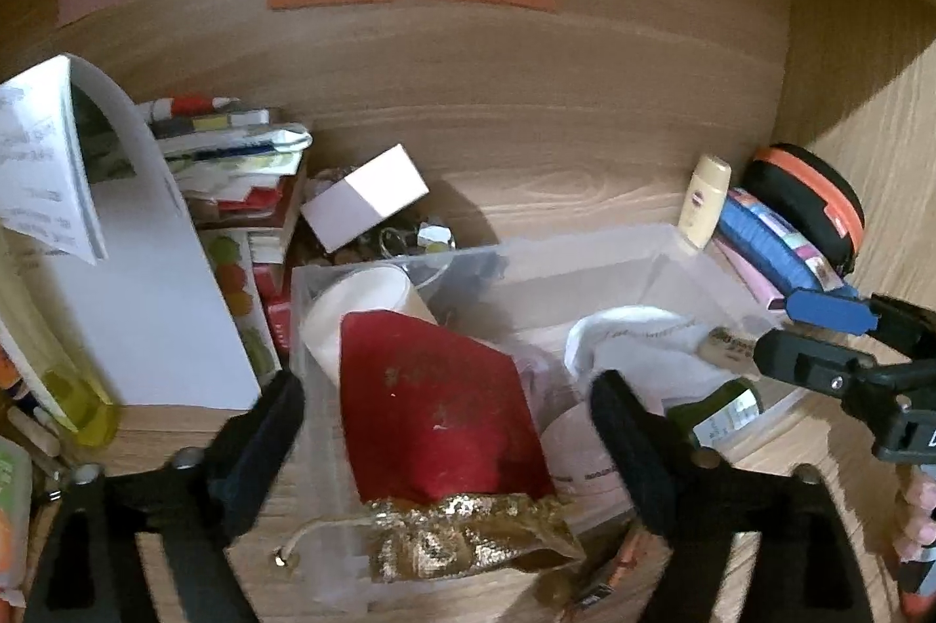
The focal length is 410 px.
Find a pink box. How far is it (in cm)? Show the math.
Position in the image: (366, 197)
Edges: (313, 229), (415, 167)
Size in the image = √((415 − 313)² + (229 − 167)²) = 119 px
Physical size ≈ 7.0 cm
Distance from the camera = focal length × physical size ÷ size in the image = 410 × 7.0 ÷ 119 = 24.1 cm
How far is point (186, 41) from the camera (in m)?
0.20
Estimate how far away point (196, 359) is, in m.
0.19
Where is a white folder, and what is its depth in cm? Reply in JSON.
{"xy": [139, 288], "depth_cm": 15.9}
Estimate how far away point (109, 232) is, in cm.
14.0
